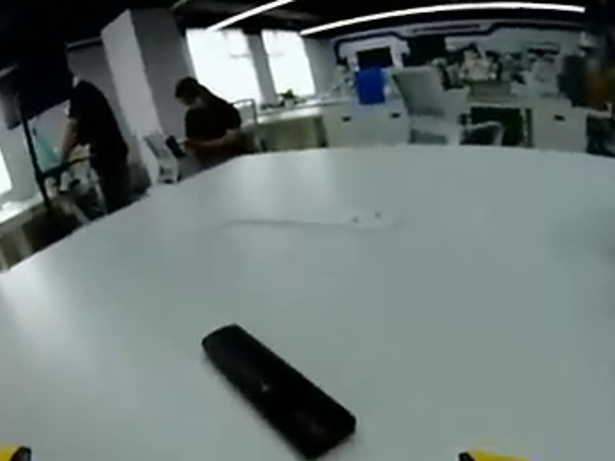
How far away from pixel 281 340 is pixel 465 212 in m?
0.341

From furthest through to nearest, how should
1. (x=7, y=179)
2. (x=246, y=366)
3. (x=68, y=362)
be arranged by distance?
(x=7, y=179) > (x=68, y=362) > (x=246, y=366)

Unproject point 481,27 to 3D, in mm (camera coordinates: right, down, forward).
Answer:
(2453, -2756, 4129)

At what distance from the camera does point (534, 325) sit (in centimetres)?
26.1

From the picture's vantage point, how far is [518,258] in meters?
0.363

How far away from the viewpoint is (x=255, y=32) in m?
4.285

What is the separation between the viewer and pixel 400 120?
2.095m

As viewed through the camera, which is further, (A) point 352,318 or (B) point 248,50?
(B) point 248,50

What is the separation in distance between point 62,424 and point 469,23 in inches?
219.09

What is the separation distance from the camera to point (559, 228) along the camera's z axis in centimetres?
41.4

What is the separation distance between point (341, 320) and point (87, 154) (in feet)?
6.744

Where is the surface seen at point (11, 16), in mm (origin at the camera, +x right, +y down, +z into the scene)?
(-2211, -1856, 1929)

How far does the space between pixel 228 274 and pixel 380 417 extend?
0.273m

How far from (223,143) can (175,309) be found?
1.988 m

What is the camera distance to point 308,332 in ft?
1.004

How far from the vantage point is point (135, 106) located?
2.845 meters

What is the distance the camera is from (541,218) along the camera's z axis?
1.477ft

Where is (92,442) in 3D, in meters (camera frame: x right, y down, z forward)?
(-0.150, 0.152, 0.204)

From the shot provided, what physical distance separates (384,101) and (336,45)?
297.7 cm

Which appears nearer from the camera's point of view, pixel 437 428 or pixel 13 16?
pixel 437 428

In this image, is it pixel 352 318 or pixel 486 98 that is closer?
pixel 352 318

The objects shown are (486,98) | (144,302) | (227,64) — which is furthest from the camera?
(227,64)

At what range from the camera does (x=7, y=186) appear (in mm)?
2634
